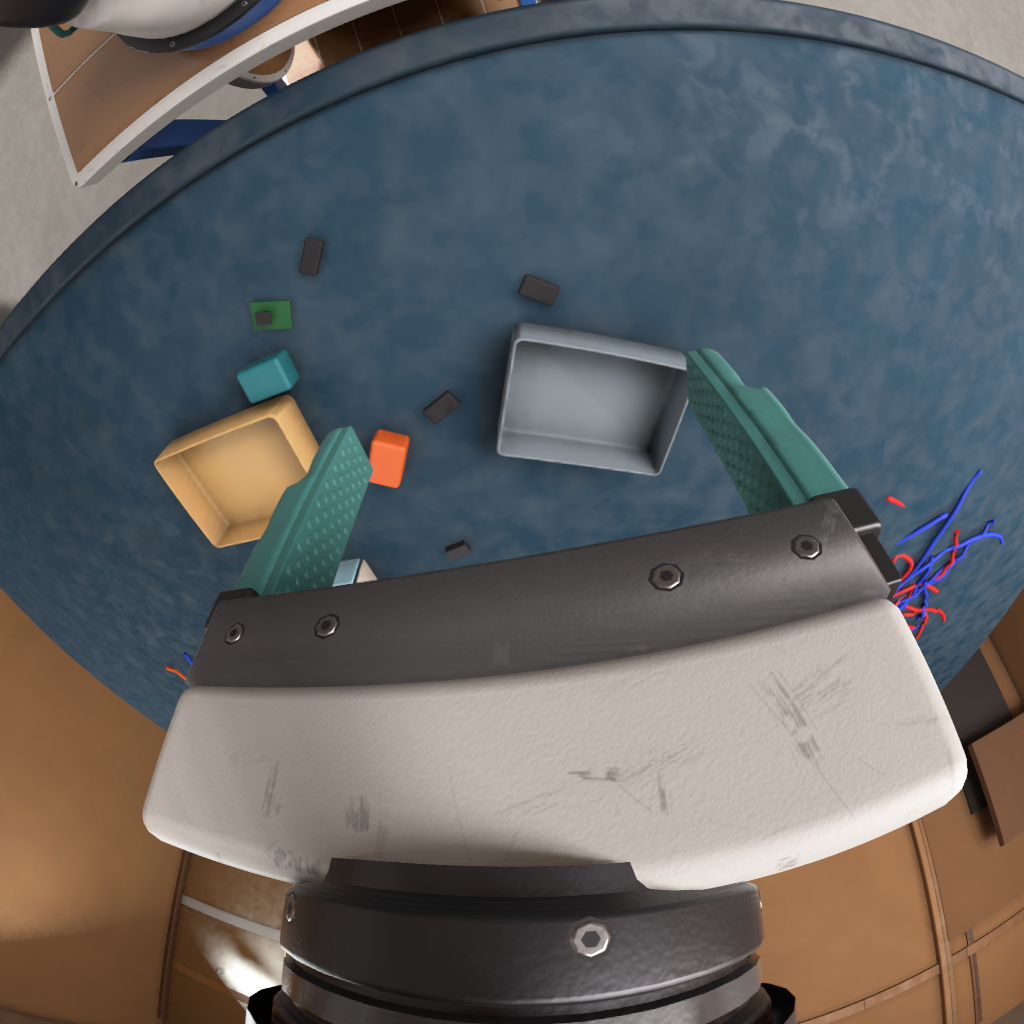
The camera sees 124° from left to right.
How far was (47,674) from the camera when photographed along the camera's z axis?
4.303 ft

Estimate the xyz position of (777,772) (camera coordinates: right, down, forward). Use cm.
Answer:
(2.6, 2.6, 3.6)

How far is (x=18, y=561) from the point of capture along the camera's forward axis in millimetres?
711

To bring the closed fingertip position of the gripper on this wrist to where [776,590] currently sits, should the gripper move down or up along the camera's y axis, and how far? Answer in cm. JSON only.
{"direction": "down", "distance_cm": 4.3}

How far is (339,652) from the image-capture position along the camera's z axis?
0.06 m

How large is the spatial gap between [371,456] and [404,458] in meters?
0.04

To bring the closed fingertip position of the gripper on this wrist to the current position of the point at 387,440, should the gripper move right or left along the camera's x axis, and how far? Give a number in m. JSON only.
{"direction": "left", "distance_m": 0.139}

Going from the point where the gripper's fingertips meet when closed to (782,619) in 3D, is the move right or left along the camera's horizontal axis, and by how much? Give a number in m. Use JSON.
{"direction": "right", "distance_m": 0.031}

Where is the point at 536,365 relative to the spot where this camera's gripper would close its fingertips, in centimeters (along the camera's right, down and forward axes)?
(2.3, -11.7, 31.6)

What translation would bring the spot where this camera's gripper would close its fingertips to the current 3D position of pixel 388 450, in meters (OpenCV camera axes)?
(-0.137, -0.035, 0.352)

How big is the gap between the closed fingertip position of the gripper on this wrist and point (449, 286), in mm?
326

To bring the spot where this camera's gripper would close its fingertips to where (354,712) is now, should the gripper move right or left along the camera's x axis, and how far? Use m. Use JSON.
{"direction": "left", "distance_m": 0.022}

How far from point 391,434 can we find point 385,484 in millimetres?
60

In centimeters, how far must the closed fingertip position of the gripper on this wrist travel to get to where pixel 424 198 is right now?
33.2

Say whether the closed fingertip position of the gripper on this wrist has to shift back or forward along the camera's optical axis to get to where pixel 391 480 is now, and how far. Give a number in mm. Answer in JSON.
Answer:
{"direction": "forward", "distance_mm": 379}

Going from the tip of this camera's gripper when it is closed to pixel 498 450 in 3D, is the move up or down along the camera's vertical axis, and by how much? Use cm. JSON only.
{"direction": "up", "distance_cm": 3.0}

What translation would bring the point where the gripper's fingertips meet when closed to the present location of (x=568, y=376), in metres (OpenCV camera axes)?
(0.057, -0.108, 0.324)

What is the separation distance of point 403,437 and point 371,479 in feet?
0.20

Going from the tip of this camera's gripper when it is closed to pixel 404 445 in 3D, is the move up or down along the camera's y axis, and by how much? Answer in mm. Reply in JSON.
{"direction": "up", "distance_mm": 40}

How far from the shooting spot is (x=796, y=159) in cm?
30.4
